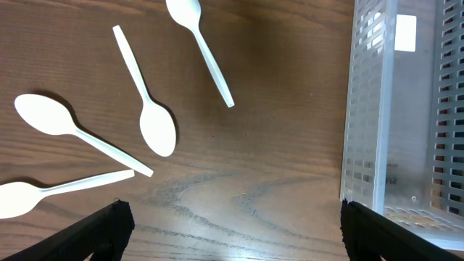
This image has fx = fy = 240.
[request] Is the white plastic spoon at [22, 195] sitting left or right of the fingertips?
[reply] Left.
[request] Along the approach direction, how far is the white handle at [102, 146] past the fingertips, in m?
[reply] Still 0.169 m.
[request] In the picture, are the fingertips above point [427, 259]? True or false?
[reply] True.
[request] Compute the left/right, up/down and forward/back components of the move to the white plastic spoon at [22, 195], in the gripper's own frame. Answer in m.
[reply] It's 0.246 m to the left, 0.113 m down and 0.138 m forward in the gripper's frame.
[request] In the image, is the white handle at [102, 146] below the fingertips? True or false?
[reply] False.
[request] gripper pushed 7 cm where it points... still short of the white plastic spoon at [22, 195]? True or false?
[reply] true
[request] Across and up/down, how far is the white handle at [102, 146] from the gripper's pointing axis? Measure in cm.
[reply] The in-plane displacement from the gripper axis to the white handle at [102, 146] amounts to 15.6 cm to the left and 6.5 cm down.
